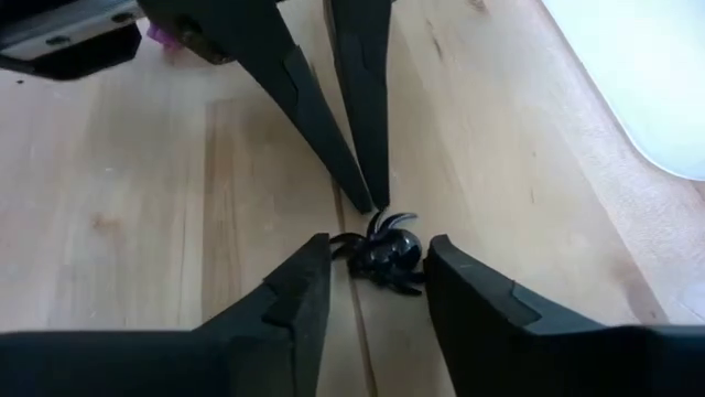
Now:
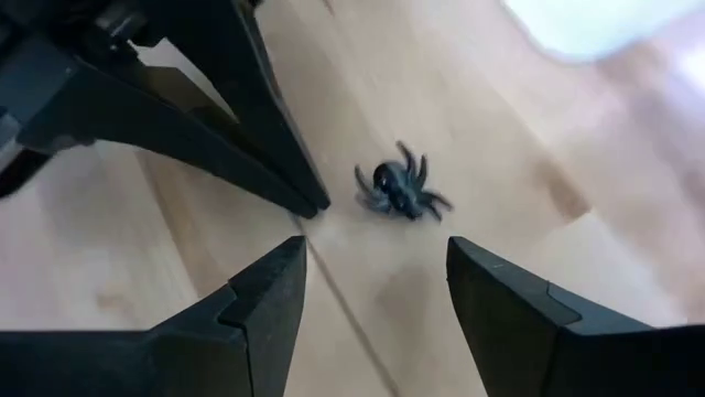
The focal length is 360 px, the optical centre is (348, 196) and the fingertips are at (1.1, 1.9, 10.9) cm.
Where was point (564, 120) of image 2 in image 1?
[652, 226]
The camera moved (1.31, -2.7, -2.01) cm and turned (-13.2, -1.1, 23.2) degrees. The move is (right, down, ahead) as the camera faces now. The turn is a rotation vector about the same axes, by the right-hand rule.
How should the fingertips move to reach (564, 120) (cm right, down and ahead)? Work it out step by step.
In image 1: (652, 226)
Lens distortion: small
Without the rotation = (652, 226) rotated by (13.2, 1.1, -23.2) degrees = (648, 12)
Shift in y = 12 - 120 = -108 px
Pixels from centre = 12 - 196 = -184 px
Depth = (focal length · move down - pixels from centre · move ahead) / shift = (360 · (-2.7) - (-184) · (-2.01)) / (-108) = (-972 - 369.84) / (-108) = -1341.84 / (-108) = 12.4 cm
Right of the camera = (x - centre x) · depth / focal length = (564 - 348) · 12.4 / 360 = 7.4 cm
Down from the camera = (y - centre y) · depth / focal length = (120 - 196) · 12.4 / 360 = -2.6 cm
From the fingertips = (right, down, depth) - fingertips = (7.4, -2.6, 12.4) - (1.1, 1.9, 10.9) = (6.3, -4.5, 1.5) cm
Between the fingers? no
